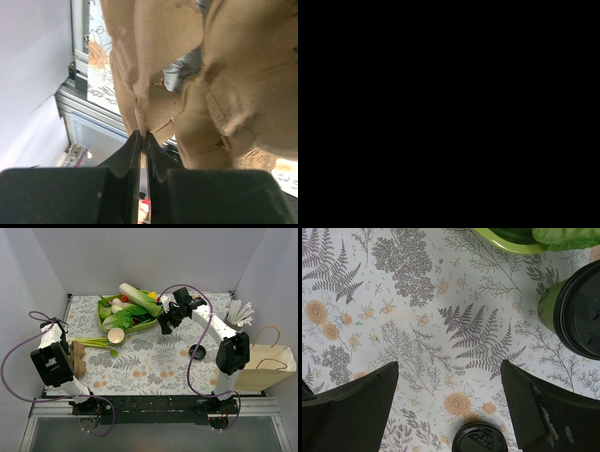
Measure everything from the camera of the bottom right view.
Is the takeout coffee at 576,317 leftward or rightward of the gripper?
right
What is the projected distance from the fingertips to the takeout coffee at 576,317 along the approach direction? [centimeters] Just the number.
3.0
